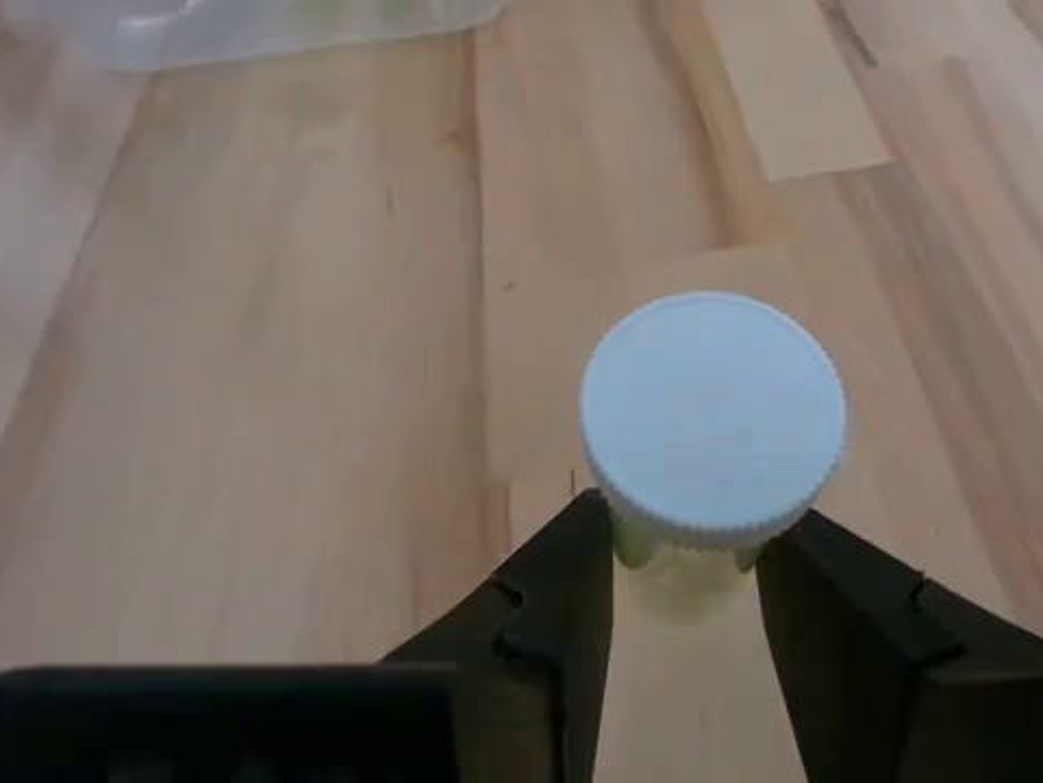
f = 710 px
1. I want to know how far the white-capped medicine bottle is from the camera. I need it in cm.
6.8
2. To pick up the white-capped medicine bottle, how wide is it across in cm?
2.6
